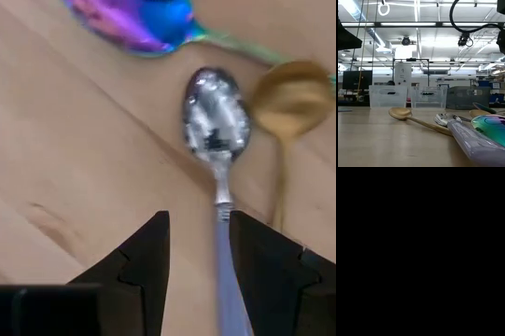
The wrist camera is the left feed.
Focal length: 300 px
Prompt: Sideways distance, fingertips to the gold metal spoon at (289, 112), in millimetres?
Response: 46 mm to the right

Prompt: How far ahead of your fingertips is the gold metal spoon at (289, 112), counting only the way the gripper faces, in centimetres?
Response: 5.6 cm

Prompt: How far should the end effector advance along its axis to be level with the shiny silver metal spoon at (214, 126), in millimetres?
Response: 59 mm

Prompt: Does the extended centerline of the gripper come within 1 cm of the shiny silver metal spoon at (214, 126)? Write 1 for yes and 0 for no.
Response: 0

